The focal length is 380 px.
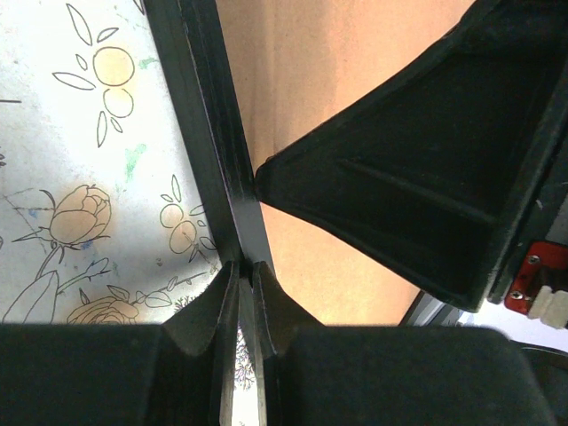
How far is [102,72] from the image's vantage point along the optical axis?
103 mm

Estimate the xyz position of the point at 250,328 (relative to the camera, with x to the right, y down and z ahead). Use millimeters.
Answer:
(-15, 51, 166)

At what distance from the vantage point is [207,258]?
0.148 metres

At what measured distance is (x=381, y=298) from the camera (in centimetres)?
27.5

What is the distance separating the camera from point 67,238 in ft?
0.338

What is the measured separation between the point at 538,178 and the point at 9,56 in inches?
4.82

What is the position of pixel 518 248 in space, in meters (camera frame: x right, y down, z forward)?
(0.055, 0.008, 0.094)

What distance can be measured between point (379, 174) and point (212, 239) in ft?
0.231

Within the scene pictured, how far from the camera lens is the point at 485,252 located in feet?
0.317

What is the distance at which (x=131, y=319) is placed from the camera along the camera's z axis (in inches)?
4.92

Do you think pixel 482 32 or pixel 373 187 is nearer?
pixel 482 32

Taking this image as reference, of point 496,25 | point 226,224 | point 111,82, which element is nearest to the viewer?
point 496,25

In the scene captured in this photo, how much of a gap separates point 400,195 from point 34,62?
10.3 cm

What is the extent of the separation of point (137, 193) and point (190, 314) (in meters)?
0.050

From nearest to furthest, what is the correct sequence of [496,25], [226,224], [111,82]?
[496,25]
[111,82]
[226,224]

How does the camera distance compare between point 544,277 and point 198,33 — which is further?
point 198,33

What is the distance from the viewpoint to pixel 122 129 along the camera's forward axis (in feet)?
0.363

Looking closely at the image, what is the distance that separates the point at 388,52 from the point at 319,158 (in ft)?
0.425

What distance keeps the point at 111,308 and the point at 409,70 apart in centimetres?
11.0

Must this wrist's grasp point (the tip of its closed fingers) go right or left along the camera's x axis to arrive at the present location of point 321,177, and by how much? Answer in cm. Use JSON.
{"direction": "right", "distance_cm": 2.7}

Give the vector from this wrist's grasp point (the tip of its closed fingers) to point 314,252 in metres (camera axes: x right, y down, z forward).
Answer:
(0.030, 0.000, 0.047)

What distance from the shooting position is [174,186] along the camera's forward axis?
0.130 metres

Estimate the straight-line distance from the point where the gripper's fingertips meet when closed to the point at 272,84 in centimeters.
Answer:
7.2

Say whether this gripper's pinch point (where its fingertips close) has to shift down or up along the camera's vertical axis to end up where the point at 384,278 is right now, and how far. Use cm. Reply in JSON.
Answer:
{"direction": "down", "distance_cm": 2.5}

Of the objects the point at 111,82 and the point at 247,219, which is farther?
the point at 247,219

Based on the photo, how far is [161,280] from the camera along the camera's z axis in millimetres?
132

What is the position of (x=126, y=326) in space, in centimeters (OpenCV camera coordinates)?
(-1.4, 1.0, 3.3)
